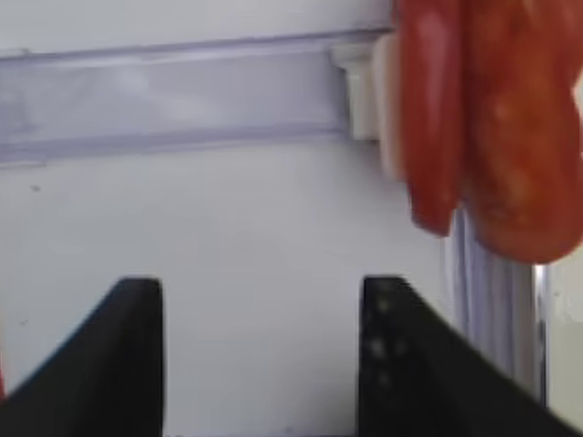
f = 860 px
The z-distance from the camera to the tomato slices at pixel (493,101) is 231 millimetres.
The spot at (248,11) lies at a distance from the spot at (514,237) of about 105 millimetres.
Compared with the spot at (514,237), the spot at (66,186) is farther from the lens by 38 millimetres.
In the comparison between the spot at (470,121) and the spot at (333,108), the closer to the camera is the spot at (470,121).
The estimated depth of the spot at (248,11) from the camera is 266 millimetres.
The camera's distance to the spot at (345,84) comes out to 263 millimetres.
